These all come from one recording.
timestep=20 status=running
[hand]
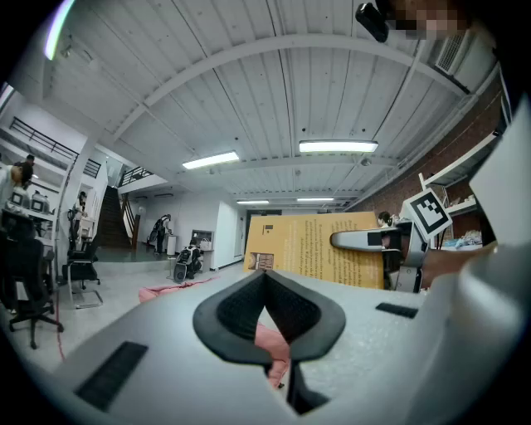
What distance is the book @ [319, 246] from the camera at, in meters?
~0.20m
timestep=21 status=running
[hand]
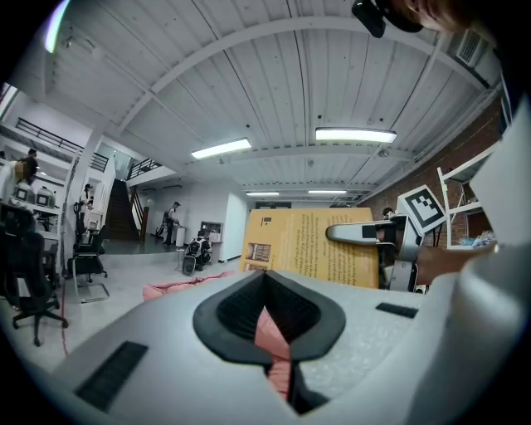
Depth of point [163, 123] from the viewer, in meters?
~1.64m
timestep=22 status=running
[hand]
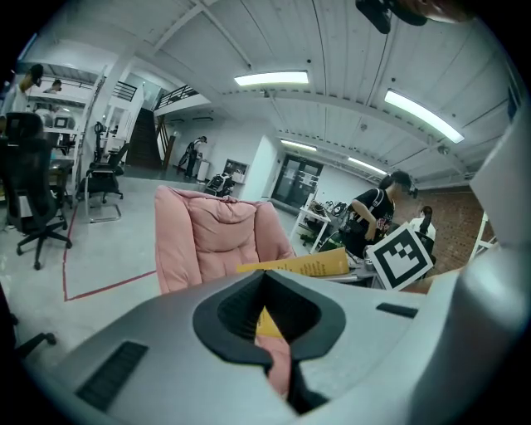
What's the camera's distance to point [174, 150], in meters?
~4.66m
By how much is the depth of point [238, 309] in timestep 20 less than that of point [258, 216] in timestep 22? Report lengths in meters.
0.64m
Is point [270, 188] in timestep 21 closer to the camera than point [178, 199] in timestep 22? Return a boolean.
False
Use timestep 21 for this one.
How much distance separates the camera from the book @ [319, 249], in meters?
~0.19m
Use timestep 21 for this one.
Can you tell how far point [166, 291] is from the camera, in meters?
~0.47m
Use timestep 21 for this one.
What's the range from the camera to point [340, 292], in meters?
~0.06m
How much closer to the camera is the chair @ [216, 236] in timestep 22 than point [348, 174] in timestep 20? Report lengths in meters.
2.39m
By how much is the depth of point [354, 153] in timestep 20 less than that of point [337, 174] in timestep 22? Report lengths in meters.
2.46m
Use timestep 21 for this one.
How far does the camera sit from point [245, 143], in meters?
~1.79m
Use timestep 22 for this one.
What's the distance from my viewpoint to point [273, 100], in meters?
~2.14m
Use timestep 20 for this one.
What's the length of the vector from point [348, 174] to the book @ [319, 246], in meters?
~3.58m
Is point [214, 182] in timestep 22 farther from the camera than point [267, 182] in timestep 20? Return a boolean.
False
